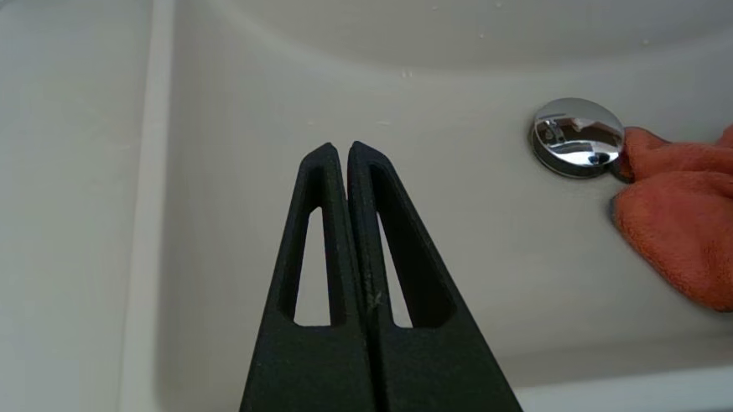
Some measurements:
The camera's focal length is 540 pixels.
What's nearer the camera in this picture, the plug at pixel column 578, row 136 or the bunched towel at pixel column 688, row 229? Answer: bunched towel
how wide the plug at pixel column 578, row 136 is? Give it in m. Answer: 0.068
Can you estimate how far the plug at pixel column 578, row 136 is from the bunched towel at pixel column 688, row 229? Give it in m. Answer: 0.099
